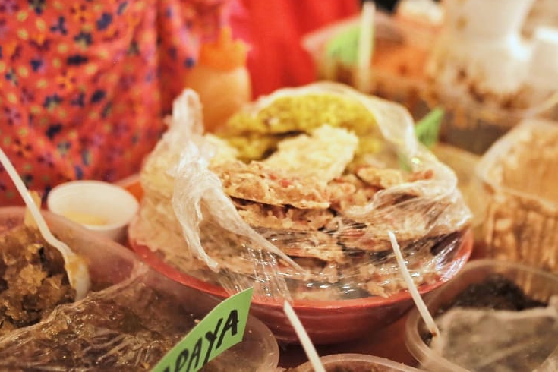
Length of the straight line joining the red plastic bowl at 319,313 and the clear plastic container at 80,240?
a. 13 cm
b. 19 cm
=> b. 19 cm
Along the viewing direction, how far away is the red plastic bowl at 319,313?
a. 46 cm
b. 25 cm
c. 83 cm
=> c. 83 cm
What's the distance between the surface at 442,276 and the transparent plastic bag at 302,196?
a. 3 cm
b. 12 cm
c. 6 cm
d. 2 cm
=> b. 12 cm
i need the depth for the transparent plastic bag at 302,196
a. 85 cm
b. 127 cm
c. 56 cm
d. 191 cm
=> a. 85 cm
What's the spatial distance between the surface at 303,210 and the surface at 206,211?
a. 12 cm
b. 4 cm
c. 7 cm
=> c. 7 cm
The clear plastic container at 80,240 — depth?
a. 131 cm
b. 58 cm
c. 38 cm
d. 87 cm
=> d. 87 cm
